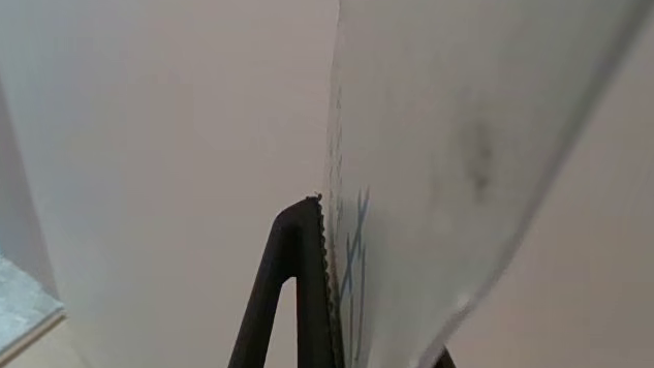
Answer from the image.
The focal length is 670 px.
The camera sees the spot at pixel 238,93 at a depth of 36.6 cm.
